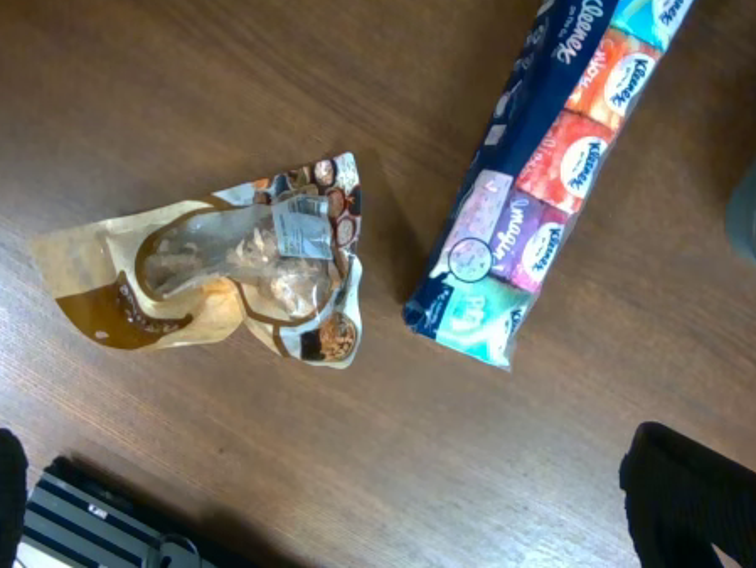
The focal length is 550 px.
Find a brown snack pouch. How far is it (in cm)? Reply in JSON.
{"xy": [234, 257], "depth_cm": 35.7}
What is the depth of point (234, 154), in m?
0.382
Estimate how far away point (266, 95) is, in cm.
37.6
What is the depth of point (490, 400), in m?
0.406
